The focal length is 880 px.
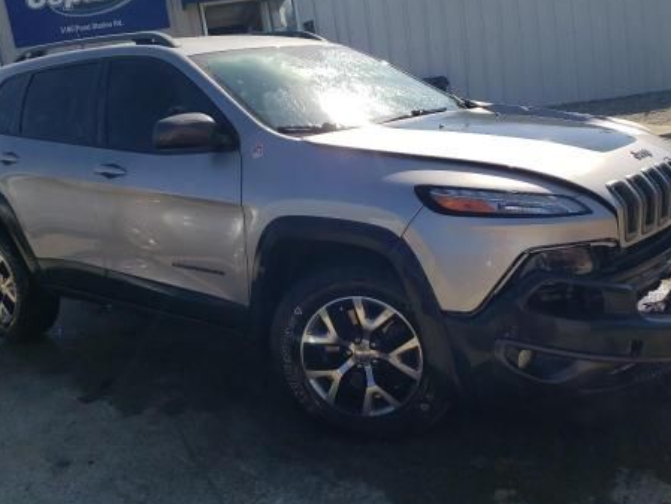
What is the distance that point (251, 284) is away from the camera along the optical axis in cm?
390

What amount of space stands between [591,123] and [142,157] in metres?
2.22

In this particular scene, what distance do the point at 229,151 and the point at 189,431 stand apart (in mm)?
1307

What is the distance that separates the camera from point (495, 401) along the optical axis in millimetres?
3313

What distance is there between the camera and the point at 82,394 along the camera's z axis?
4701 millimetres

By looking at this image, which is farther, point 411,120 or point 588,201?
point 411,120

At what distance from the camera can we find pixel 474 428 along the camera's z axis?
150 inches

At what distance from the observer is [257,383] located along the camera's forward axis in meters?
4.60

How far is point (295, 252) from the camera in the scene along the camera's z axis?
3.77 meters

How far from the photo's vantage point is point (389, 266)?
3.51 meters

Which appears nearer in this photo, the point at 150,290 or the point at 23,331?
the point at 150,290

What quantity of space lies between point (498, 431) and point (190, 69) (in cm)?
222

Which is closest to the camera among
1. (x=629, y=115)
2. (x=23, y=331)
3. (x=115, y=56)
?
(x=115, y=56)

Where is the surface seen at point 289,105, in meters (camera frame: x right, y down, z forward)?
(-0.22, -0.69, 4.11)

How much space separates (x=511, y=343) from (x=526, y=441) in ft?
2.37

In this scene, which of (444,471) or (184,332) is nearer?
(444,471)

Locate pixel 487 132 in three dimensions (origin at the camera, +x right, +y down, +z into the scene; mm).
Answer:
(669, -524, 3822)

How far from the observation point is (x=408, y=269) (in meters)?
3.32

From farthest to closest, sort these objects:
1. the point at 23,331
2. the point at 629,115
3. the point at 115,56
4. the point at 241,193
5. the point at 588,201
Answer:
1. the point at 629,115
2. the point at 23,331
3. the point at 115,56
4. the point at 241,193
5. the point at 588,201

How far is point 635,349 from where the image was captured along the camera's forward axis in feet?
10.2

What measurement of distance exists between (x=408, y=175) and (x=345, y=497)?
1257 millimetres

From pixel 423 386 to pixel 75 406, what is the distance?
2003 mm

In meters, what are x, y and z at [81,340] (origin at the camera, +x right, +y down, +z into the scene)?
(-1.62, 0.56, 5.64)
